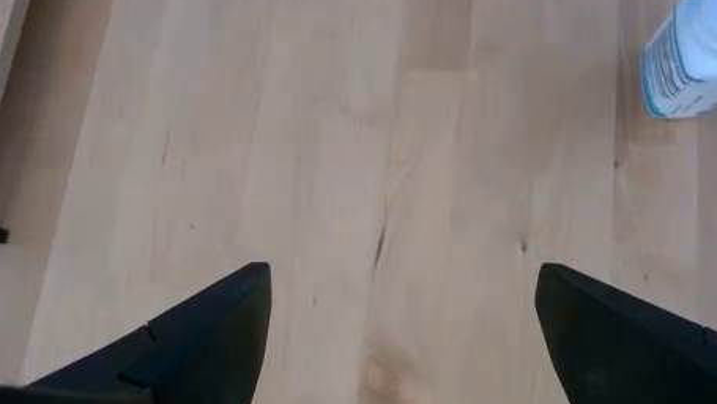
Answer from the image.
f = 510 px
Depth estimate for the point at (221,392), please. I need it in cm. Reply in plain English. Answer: From the viewpoint of this photo, the point at (221,392) is 8.0 centimeters away.
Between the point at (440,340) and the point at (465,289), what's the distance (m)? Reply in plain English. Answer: The point at (465,289) lies at a distance from the point at (440,340) of about 0.034 meters.
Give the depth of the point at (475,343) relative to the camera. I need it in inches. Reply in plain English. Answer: In this image, the depth of the point at (475,343) is roughly 11.9 inches.
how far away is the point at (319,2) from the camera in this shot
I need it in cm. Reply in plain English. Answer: The distance from the camera to the point at (319,2) is 37.3 centimeters.
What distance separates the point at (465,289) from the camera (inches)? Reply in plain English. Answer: From the lens, the point at (465,289) is about 12.2 inches away.
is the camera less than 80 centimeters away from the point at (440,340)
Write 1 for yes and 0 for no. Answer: 1
